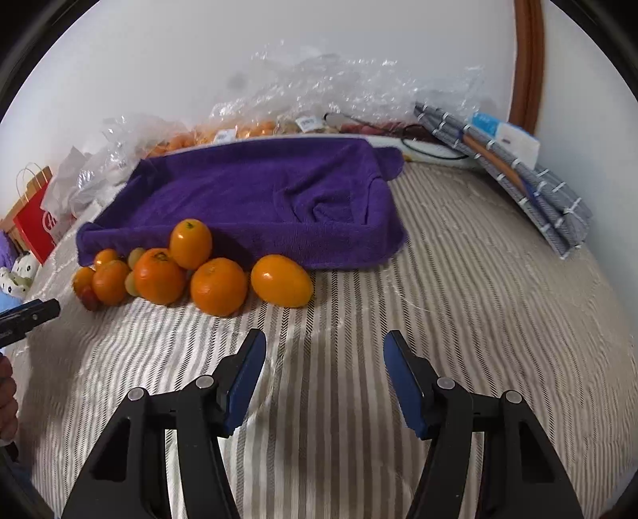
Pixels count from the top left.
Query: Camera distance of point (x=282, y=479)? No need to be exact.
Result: approximately 3 inches
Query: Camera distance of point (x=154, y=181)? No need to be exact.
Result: approximately 11 inches
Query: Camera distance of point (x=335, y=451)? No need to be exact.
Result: approximately 4 inches
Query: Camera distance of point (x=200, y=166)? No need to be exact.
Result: approximately 13 inches
